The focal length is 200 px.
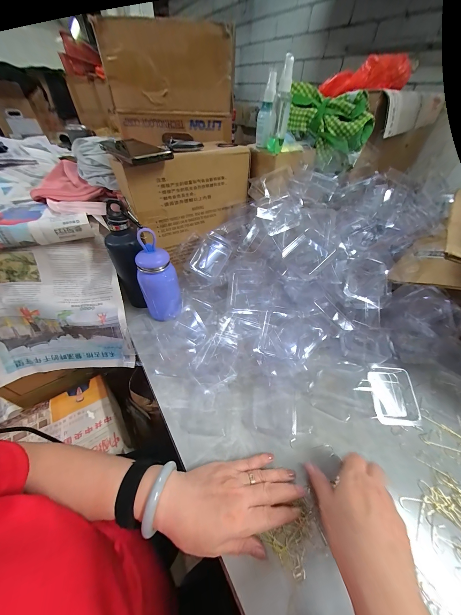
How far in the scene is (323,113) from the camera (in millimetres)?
465

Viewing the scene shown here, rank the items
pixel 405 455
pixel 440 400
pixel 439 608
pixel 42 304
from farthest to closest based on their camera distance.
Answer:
pixel 42 304, pixel 440 400, pixel 405 455, pixel 439 608

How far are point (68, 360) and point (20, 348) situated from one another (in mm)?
95

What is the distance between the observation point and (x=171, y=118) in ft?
1.881

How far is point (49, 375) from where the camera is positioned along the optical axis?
0.615 m

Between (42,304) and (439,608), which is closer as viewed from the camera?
(439,608)

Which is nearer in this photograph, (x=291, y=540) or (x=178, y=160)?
(x=291, y=540)

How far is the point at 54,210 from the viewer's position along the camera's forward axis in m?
0.427

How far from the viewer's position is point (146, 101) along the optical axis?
1.778ft

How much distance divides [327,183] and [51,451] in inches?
26.63

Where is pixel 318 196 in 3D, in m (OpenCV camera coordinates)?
(0.198, -0.248, 0.457)

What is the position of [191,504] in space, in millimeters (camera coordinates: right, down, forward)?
(-43, 218, 226)

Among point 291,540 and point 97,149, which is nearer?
point 291,540

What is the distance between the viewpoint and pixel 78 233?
0.392m

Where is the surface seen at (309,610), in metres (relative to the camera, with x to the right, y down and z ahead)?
(0.080, 0.309, 0.208)

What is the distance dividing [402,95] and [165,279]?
70.6cm

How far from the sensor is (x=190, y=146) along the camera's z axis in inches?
16.92

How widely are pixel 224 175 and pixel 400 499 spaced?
2.091 feet

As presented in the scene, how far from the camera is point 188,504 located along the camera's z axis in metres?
0.225

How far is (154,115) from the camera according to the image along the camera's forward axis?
23.28 inches

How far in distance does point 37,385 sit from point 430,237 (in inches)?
43.82

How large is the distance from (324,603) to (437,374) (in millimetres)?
383

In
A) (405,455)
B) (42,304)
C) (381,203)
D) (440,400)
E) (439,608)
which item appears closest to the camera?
(439,608)
